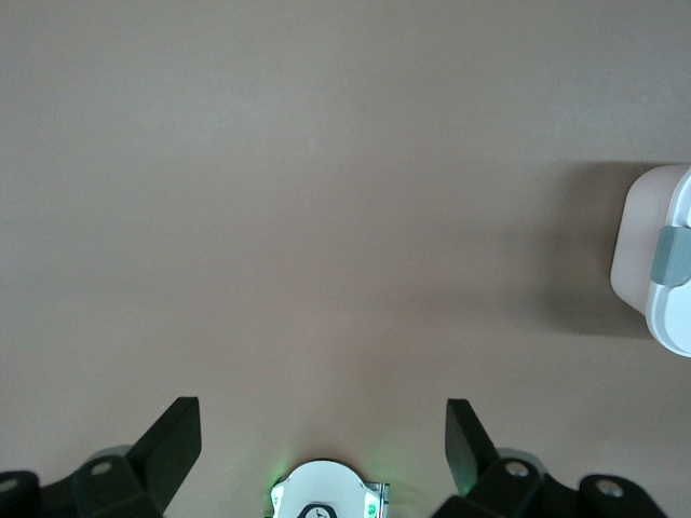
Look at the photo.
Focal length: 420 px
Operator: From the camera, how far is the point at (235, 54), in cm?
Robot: Around 57.1 centimeters.
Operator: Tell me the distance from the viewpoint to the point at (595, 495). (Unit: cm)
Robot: It's about 9.3 centimeters away.
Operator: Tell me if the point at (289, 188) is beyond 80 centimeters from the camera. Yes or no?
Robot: no
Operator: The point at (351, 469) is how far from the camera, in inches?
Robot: 28.3 inches.
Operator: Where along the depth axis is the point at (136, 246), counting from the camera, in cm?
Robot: About 64.4 centimeters.
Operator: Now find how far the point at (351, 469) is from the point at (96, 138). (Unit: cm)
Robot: Looks like 66.6 centimeters.
